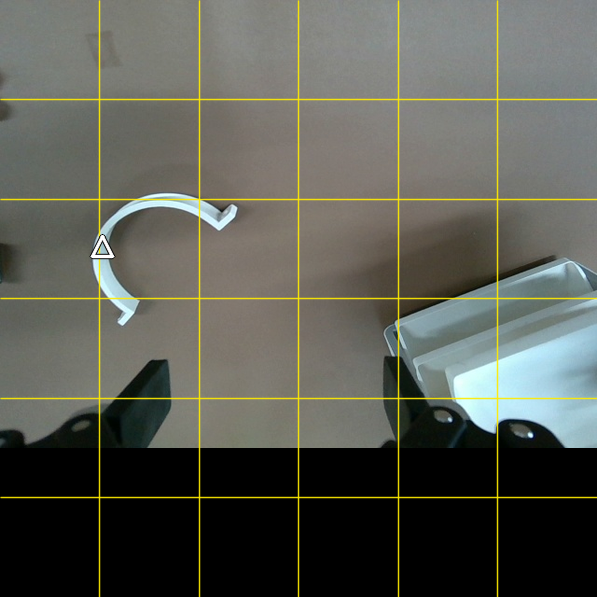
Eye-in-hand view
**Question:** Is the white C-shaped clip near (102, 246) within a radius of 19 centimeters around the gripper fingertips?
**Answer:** No.

